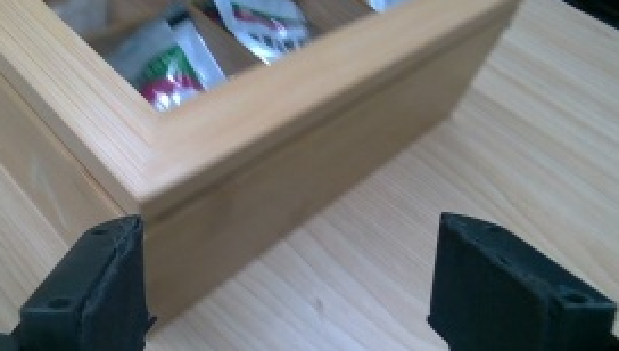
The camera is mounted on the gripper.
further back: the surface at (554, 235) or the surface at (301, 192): The surface at (554, 235).
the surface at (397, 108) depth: 0.230 m.
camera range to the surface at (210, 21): 0.197 m.
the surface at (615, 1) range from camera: 1.936 m.
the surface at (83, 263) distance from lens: 0.074 m.
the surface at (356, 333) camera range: 0.210 m.
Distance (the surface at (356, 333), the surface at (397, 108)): 0.101 m.
